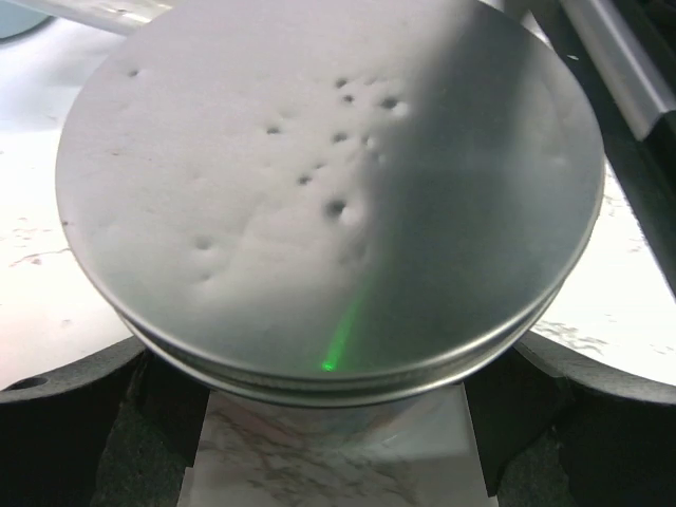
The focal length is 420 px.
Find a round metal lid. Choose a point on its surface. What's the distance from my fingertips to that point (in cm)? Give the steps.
Where the fingertips would meet: at (339, 307), depth ≈ 14.9 cm
Round metal lid: at (313, 190), depth ≈ 6.0 cm
Ahead = object depth − fingertip depth = 6.0 − 14.9 = -8.9 cm
Right of the fingertips ≈ -0.3 cm
Down from the fingertips ≈ -2.8 cm
Straight-line distance = √(ahead² + right² + down²) = √((-8.9)² + (-0.3)² + (-2.8)²) = 9.3 cm
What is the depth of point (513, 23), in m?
0.075
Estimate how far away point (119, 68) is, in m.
0.070
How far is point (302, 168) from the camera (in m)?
0.062
